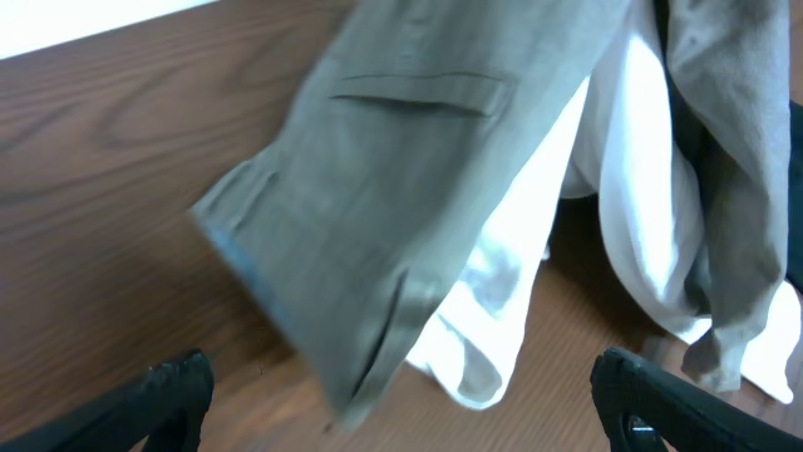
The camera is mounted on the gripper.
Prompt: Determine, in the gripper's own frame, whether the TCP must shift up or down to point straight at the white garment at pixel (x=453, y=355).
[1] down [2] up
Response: 1

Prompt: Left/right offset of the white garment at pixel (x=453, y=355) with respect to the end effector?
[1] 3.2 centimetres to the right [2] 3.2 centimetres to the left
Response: 1

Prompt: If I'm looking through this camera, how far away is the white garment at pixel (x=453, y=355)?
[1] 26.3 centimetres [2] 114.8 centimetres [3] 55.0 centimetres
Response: 1

